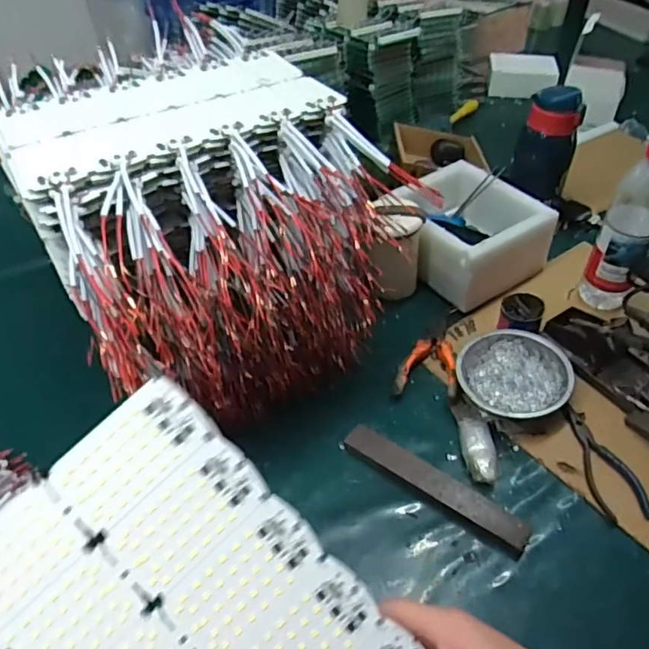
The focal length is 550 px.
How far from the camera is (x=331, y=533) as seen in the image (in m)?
0.53

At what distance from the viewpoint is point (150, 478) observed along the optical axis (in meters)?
0.33

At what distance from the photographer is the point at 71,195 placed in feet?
1.50

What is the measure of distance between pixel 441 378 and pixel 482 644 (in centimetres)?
37.2

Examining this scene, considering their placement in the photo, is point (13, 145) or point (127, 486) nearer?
point (127, 486)

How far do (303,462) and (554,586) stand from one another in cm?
27.8

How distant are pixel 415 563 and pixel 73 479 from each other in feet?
1.06

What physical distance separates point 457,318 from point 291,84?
35.0 centimetres

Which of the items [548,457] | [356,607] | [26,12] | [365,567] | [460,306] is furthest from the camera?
[26,12]

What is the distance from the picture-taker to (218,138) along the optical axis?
0.51m

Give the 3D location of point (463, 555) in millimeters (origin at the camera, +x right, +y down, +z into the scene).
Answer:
(135, 223, 506)

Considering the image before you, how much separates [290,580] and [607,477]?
38.9 centimetres

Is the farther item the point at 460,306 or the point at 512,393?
the point at 460,306

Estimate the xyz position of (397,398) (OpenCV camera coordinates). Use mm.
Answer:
(88, 90, 645)

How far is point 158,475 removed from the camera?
1.071 feet

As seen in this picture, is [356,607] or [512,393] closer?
[356,607]

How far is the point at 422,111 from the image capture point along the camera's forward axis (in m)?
1.07

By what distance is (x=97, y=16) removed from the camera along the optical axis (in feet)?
7.75

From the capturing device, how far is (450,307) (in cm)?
74.7

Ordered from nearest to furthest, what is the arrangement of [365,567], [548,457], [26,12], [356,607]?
1. [356,607]
2. [365,567]
3. [548,457]
4. [26,12]

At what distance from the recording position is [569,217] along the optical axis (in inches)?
33.03

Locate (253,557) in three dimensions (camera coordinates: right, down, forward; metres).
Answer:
(-0.041, 0.138, 0.316)

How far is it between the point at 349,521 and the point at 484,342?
0.27m
